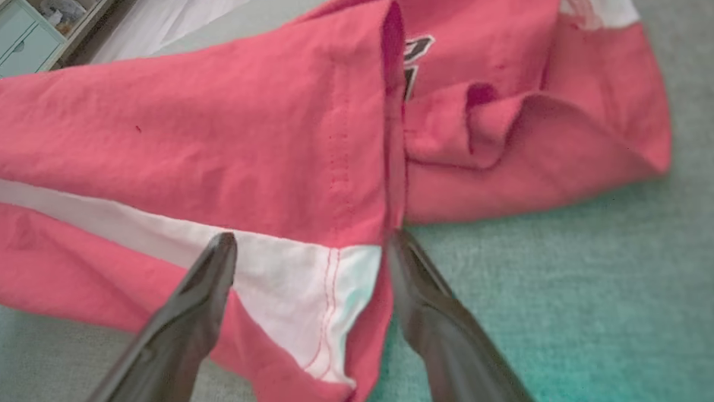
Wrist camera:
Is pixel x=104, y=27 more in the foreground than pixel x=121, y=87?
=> No.
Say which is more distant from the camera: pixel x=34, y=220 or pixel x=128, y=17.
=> Pixel x=128, y=17, I'd say.
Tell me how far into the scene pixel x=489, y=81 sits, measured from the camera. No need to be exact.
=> Around 0.12 metres.
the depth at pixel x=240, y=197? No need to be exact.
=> It's roughly 0.12 metres from the lens.
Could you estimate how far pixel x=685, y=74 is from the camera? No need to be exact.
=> 0.12 metres.
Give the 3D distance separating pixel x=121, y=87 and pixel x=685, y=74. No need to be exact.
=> 0.19 metres
